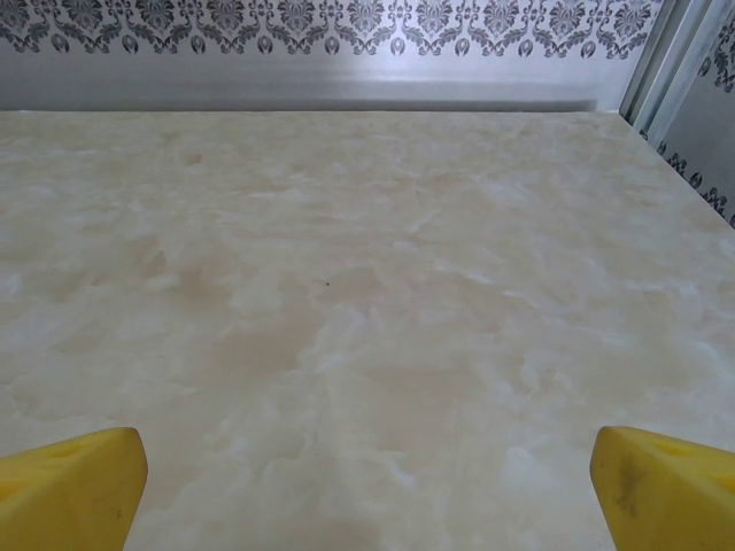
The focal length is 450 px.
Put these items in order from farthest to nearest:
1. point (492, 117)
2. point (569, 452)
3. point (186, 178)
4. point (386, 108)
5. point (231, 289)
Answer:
1. point (386, 108)
2. point (492, 117)
3. point (186, 178)
4. point (231, 289)
5. point (569, 452)

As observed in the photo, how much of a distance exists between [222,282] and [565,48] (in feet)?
1.248

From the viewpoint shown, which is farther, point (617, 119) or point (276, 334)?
point (617, 119)

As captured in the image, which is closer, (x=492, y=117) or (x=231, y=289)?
(x=231, y=289)

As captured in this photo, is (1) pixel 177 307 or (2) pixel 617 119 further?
(2) pixel 617 119

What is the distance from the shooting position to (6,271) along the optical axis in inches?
9.76

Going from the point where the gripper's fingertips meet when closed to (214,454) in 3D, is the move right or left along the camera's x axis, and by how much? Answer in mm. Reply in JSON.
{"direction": "left", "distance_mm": 62}

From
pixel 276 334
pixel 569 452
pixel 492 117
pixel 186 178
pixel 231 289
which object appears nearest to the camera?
pixel 569 452

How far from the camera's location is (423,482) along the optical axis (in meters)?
0.173

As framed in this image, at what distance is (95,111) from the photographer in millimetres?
393

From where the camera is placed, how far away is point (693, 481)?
0.229ft

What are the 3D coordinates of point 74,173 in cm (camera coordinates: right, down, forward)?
(-21.1, -7.7, 32.1)

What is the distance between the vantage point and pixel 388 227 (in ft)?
0.938

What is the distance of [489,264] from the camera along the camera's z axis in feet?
0.867

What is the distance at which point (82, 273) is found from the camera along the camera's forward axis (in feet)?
0.816

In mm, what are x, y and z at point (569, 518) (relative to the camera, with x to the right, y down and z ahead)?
(74, 88, 165)

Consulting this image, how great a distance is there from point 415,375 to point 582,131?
30.3 cm

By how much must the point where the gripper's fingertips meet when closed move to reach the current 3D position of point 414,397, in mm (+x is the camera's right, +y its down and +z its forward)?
(20, 16, 106)

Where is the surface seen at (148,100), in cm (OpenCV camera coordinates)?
(-20.8, -17.1, 42.5)

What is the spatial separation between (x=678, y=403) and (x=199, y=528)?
0.206m

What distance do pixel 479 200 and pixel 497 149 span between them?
7.8cm

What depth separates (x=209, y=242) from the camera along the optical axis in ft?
0.887

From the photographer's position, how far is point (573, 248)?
0.909ft

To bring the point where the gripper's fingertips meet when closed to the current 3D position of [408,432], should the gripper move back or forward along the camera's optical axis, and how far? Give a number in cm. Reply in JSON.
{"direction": "forward", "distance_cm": 9.4}

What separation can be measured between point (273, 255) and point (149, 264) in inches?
2.75

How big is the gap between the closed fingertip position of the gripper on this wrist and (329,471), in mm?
92

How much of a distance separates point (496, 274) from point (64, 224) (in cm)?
26.5
